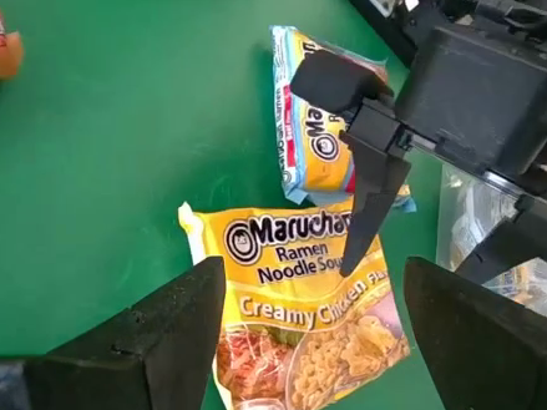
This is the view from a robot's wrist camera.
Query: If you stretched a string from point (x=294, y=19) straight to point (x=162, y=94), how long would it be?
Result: I get 6.5 inches.
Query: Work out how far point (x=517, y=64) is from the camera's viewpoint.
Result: I'd say 4.6 inches.
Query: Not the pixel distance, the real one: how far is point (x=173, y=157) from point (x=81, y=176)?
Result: It comes to 2.0 inches.
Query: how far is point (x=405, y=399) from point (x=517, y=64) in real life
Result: I get 9.5 inches.
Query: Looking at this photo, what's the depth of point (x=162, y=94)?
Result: About 9.3 inches from the camera.
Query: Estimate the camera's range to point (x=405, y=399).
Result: About 11.0 inches.
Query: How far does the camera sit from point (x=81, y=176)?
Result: 7.6 inches or so.
